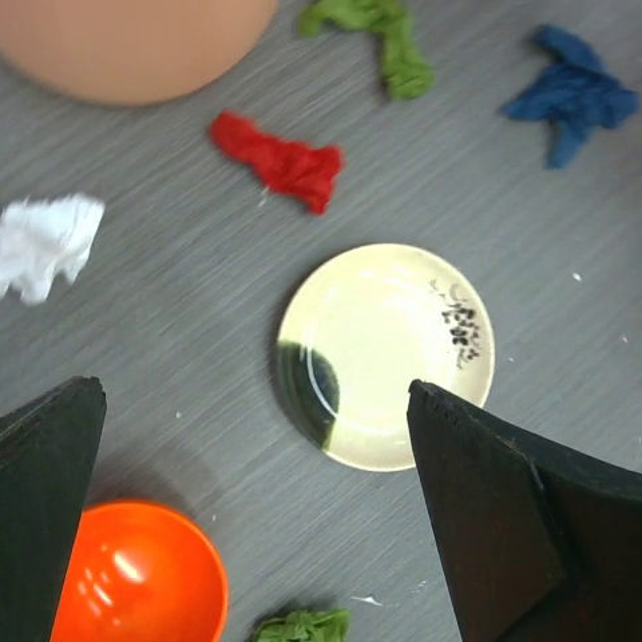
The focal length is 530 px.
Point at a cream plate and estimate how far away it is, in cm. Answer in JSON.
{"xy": [385, 317], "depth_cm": 36.0}
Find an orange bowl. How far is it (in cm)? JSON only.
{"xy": [147, 581], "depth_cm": 31.6}
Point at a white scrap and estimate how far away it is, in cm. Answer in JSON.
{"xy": [40, 240], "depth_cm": 31.6}
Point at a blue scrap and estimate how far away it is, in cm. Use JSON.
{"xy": [575, 94], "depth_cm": 36.8}
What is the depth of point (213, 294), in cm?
34.6
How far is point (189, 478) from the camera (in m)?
0.345
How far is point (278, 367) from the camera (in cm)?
33.6
